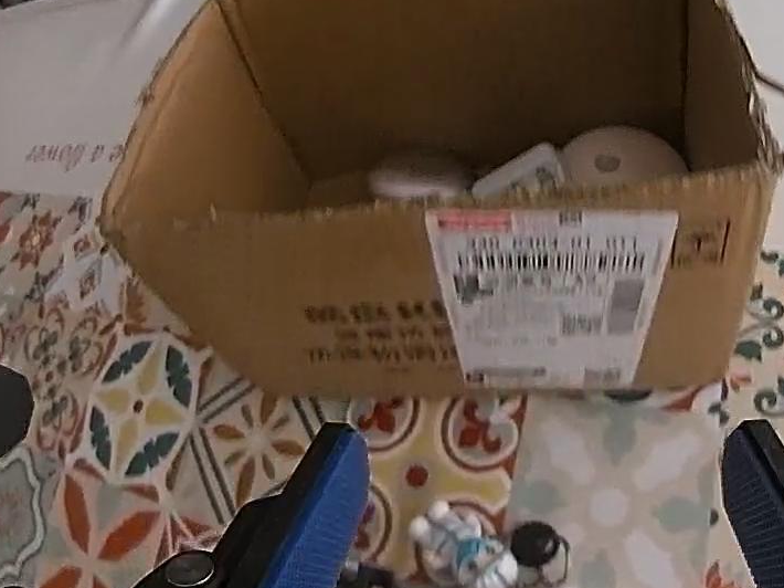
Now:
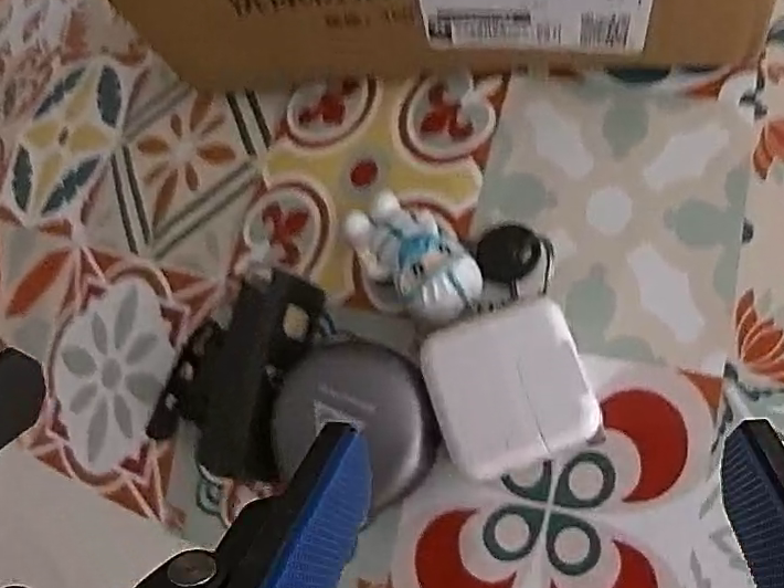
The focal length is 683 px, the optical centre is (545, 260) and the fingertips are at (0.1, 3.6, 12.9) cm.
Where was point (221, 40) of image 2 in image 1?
[293, 371]
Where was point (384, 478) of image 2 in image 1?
out of view
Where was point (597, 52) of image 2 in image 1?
[597, 387]
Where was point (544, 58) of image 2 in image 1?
[555, 389]
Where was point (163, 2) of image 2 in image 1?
[244, 342]
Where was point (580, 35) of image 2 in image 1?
[583, 379]
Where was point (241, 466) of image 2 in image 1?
out of view
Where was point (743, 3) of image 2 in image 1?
[711, 350]
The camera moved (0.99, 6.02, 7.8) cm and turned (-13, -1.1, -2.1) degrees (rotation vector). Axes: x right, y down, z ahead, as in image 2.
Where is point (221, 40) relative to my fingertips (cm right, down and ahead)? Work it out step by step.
Same point in image 1: (293, 371)
Lens distortion: too large to triangulate
Estimated depth ≈ 22.2 cm
Right of the camera ≈ -11.9 cm
Down from the camera ≈ -8.1 cm
Offset = (right, down, depth) − fingertips = (-11.9, -8.1, 22.2) − (0.1, 3.6, 12.9) = (-12.0, -11.7, 9.3) cm
Would closing now pinch that exact spot? no
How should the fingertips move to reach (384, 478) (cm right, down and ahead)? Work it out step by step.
Same point in image 1: out of view, so can't triangulate
Estimated depth ≈ 18.7 cm
Right of the camera ≈ -4.6 cm
Down from the camera ≈ 6.3 cm
Offset = (right, down, depth) − fingertips = (-4.6, 6.3, 18.7) − (0.1, 3.6, 12.9) = (-4.7, 2.7, 5.8) cm
Would closing now pinch that exact spot? no
